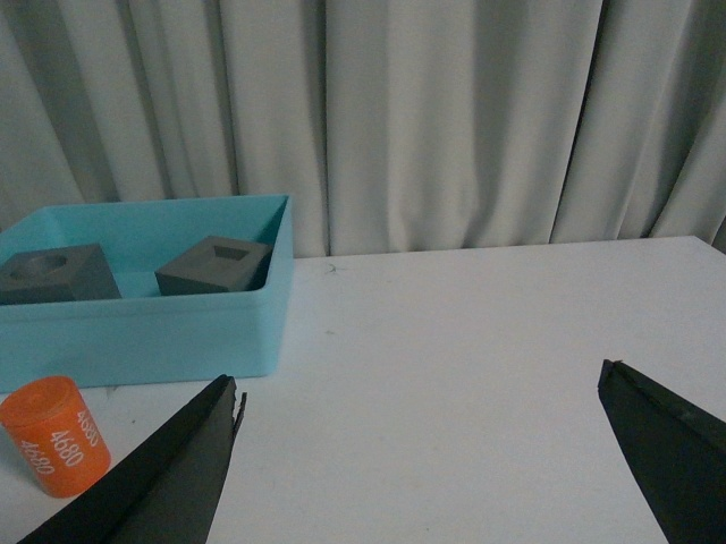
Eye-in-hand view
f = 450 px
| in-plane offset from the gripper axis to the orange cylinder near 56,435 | 8.7 inches left; 7.1 inches down |
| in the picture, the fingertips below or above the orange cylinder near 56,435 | above |
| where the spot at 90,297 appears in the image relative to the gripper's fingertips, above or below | above |
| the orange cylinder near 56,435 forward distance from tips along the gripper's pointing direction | 5.4 inches |
